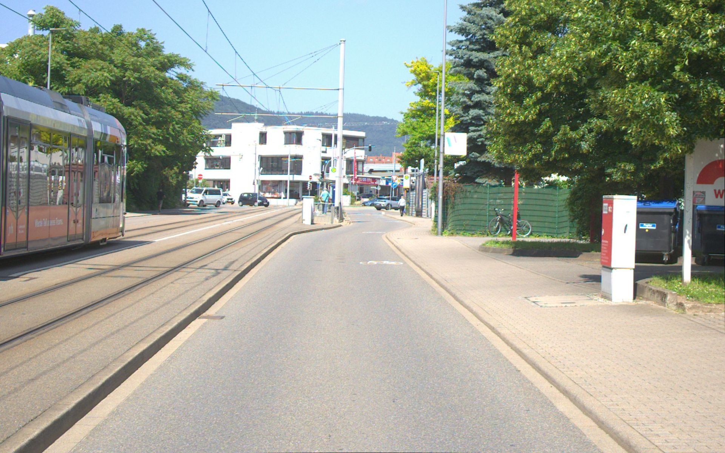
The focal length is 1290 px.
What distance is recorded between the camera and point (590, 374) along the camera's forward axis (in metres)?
11.0

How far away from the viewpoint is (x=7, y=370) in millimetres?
9967

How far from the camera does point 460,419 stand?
355 inches

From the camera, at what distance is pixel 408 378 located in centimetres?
1104

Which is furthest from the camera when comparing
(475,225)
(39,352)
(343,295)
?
(475,225)

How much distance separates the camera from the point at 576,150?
29.4 metres

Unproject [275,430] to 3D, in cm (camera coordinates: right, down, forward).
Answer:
(-56, 137, 853)

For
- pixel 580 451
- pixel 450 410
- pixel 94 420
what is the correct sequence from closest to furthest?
pixel 580 451, pixel 94 420, pixel 450 410

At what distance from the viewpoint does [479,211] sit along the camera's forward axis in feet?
155

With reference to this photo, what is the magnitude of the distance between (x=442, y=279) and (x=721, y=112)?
695 cm

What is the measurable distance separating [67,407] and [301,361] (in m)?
3.75

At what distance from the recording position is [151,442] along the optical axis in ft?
26.4

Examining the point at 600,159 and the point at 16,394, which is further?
the point at 600,159

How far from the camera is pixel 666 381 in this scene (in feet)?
35.0

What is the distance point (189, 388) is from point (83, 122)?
1698 cm

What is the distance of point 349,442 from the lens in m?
8.15

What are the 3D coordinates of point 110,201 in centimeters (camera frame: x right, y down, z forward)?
(-570, -47, 2951)

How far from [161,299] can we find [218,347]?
3883 millimetres

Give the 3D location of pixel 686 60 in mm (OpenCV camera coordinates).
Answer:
(4505, -2217, 17866)

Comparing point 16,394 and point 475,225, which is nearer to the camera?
point 16,394

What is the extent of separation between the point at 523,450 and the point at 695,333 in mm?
6903

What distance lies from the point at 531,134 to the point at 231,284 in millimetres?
11902

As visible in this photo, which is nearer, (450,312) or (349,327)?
(349,327)
